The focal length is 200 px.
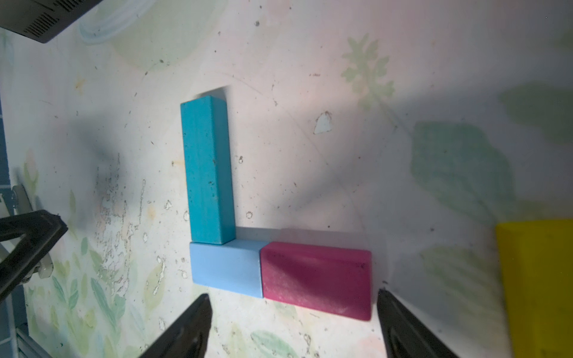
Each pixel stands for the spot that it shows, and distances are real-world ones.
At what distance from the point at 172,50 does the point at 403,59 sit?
0.540 ft

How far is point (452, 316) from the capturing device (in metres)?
0.092

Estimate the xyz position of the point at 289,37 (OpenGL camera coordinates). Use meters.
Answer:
(0.002, 0.078, -0.116)

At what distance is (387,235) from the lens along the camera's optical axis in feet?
0.331

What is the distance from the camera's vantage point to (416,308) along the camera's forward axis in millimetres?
97

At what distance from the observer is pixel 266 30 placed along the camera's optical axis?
0.122m

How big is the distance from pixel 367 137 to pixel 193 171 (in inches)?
4.30

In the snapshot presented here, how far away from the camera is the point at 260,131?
127 mm

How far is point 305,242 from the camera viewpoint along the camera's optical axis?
0.394ft

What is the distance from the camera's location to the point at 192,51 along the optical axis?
0.490 feet

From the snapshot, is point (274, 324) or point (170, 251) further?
point (170, 251)

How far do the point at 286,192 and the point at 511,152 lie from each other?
10.1cm

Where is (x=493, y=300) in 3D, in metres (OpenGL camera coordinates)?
(0.088, -0.047, -0.085)

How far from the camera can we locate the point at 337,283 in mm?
99

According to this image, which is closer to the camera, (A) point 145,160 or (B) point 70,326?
(A) point 145,160

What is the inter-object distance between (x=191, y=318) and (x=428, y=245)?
106 mm

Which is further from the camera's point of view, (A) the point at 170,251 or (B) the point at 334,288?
(A) the point at 170,251

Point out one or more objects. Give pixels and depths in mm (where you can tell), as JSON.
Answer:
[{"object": "magenta block", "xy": [316, 279], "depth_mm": 103}, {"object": "long teal bar", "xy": [207, 170], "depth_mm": 128}, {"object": "light blue block", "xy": [226, 268], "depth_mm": 128}, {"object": "yellow block", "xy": [539, 288]}]
